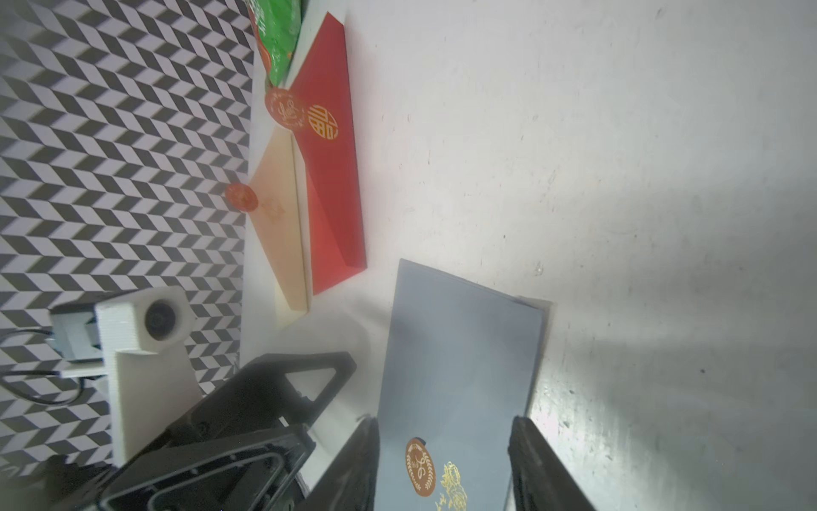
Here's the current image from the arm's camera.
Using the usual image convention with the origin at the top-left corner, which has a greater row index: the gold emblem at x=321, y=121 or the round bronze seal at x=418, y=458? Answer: the round bronze seal
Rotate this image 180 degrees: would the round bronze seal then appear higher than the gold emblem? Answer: yes
